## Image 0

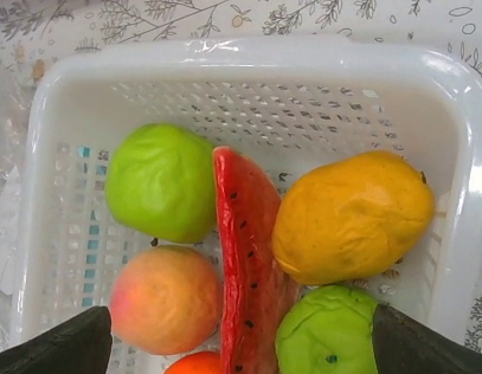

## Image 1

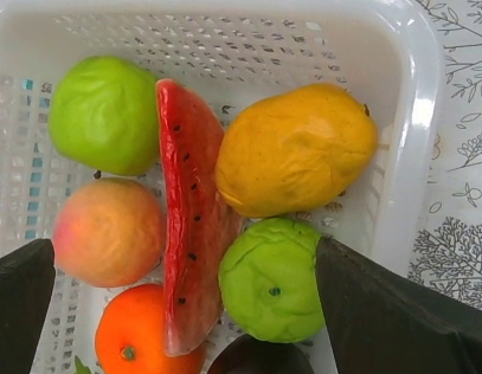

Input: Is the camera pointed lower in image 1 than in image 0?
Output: yes
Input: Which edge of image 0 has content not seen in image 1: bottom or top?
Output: top
